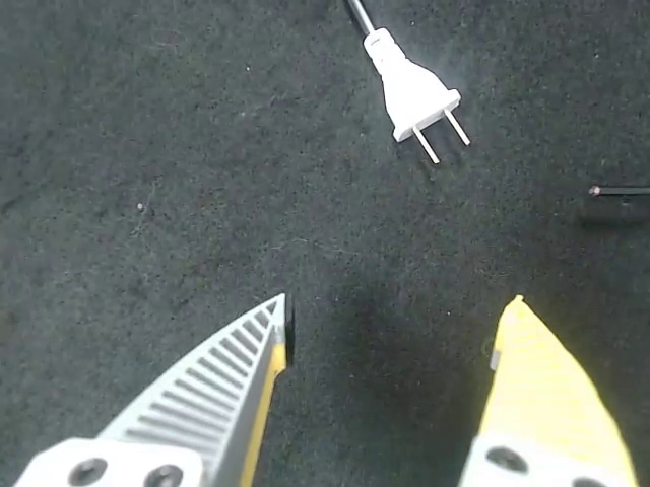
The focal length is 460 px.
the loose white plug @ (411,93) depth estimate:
6.3 inches
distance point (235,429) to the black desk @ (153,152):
4.4 inches
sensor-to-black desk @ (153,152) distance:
6.5 inches
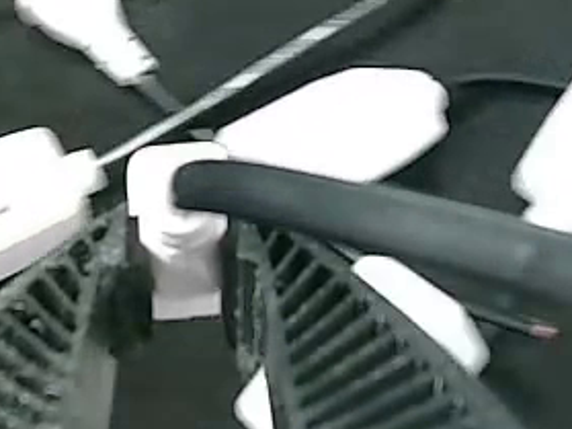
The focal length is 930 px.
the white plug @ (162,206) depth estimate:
5.1 inches
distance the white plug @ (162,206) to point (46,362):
1.3 inches
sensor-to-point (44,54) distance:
10.4 inches
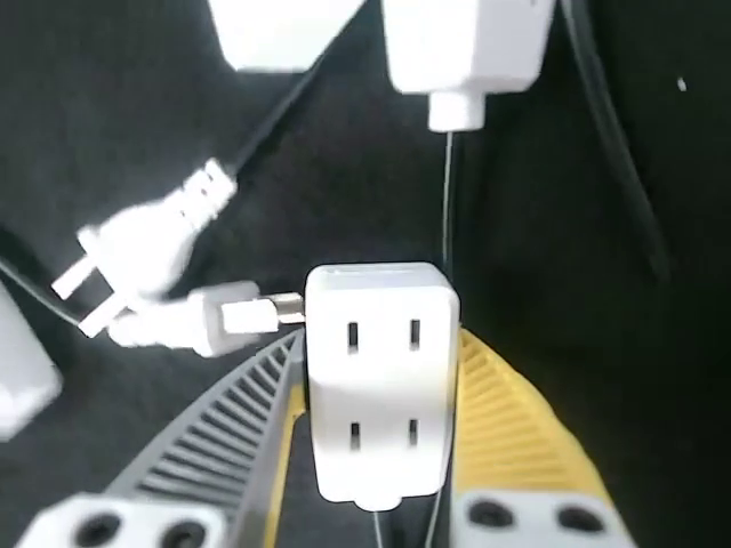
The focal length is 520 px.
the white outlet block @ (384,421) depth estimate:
4.3 inches
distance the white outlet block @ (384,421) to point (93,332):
3.5 inches
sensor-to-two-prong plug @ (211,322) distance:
4.6 inches
